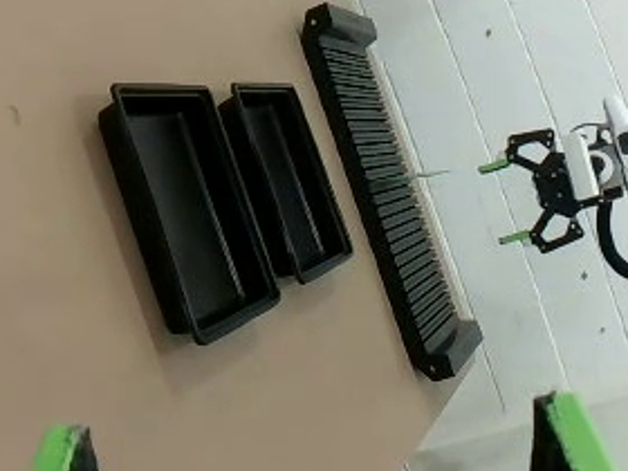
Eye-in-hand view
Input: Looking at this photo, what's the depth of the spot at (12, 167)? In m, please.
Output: 0.468
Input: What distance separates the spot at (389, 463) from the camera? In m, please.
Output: 0.812
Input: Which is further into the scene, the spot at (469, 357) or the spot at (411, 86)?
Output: spot at (411, 86)
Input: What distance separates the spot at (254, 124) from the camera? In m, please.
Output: 0.773
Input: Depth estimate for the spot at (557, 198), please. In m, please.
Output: 0.914
